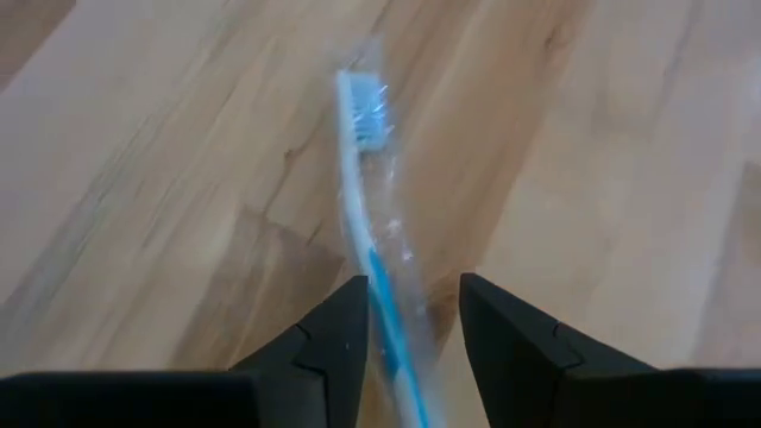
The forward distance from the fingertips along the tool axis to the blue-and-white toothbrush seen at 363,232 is 2.9 centimeters.
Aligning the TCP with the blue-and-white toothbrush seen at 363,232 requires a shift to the left.
